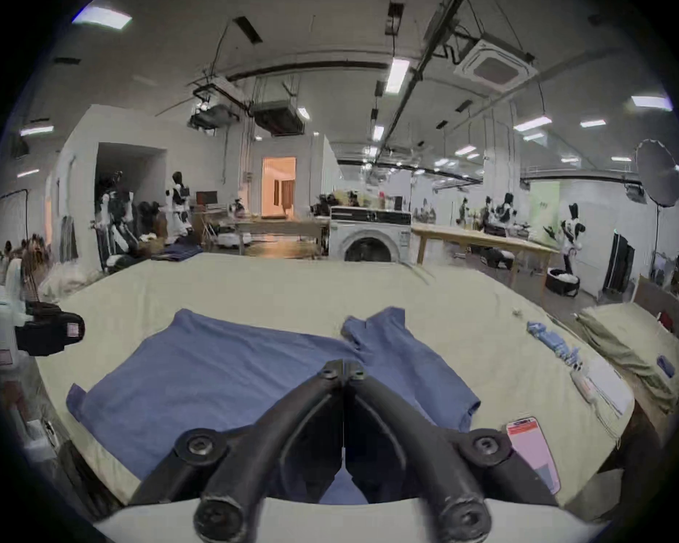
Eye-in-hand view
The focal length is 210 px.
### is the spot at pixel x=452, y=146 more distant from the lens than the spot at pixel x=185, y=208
yes

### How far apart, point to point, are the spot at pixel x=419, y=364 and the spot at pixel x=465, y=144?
8.61 metres

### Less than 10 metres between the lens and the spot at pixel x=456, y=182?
yes

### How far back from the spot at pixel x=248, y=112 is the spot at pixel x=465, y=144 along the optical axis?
1.46 metres

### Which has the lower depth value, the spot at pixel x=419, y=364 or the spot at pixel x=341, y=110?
the spot at pixel x=419, y=364

